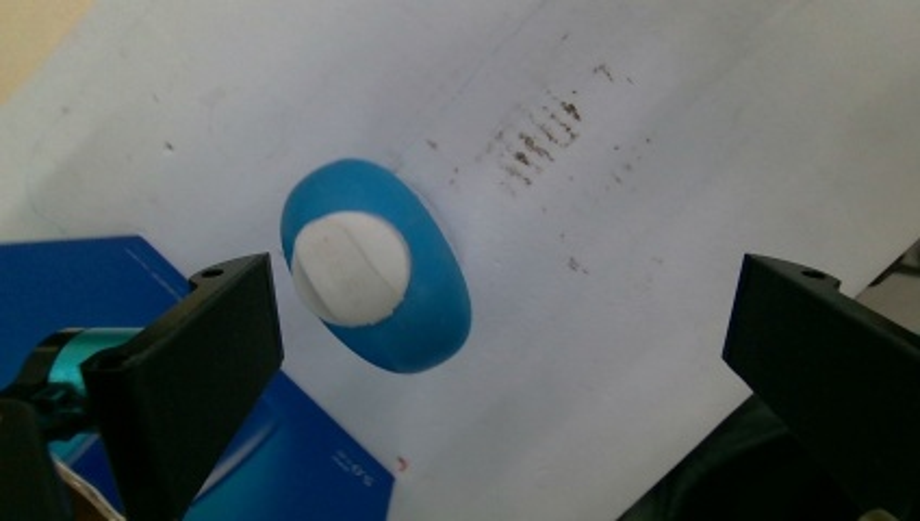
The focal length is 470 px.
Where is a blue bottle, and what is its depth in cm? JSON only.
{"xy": [376, 281], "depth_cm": 12.7}
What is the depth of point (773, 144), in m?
0.319
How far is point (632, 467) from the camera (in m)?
0.346
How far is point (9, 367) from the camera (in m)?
0.175
